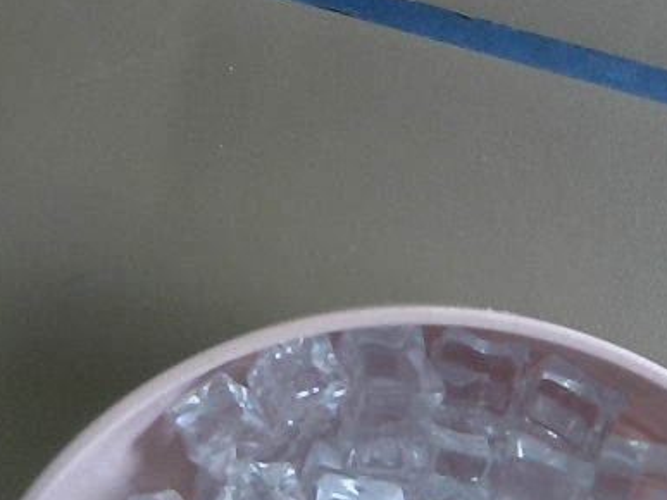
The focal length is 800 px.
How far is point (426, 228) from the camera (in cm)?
25.3
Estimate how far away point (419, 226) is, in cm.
25.3
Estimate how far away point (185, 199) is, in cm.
25.6
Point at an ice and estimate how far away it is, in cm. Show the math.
Location: (221, 426)
Edges: (186, 449), (256, 402)
Size in pixels = sqrt((256 - 186)**2 + (449 - 402)**2) = 84 px
Real size ~ 2.3 cm
Depth = focal length * real size / size in pixels = 800 * 2.3 / 84 = 21.9 cm
